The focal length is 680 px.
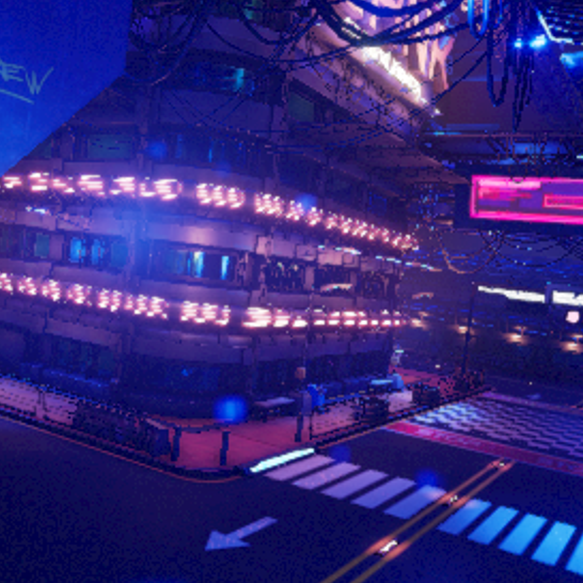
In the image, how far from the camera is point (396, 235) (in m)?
39.3

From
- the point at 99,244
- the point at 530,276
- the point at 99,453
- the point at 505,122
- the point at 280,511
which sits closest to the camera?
the point at 280,511

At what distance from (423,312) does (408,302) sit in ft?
6.29

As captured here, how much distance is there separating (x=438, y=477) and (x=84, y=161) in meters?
19.8

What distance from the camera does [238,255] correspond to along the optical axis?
93.7ft

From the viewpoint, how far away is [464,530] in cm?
1924

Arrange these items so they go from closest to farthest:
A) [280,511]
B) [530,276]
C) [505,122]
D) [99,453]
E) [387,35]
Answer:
[387,35]
[280,511]
[99,453]
[530,276]
[505,122]

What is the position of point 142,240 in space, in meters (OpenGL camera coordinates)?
(-6.13, 2.07, -27.65)

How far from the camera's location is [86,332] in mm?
29162

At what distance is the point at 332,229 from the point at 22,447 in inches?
688

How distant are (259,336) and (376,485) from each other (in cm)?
912

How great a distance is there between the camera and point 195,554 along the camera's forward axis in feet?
50.4

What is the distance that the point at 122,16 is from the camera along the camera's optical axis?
16638 mm

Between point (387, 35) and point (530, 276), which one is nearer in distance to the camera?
point (387, 35)

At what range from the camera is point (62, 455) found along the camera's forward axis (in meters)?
21.2

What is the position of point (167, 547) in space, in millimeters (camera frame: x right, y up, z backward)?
(-2855, -5861, -15514)

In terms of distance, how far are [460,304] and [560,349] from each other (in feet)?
33.3

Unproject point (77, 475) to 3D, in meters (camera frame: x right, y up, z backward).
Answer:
(-6.22, -5.33, -19.62)

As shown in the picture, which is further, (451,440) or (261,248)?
(451,440)

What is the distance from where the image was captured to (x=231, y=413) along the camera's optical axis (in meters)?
28.5

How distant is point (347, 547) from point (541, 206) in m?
32.2

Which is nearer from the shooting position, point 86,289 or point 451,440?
point 86,289

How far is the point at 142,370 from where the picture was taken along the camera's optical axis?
92.3ft
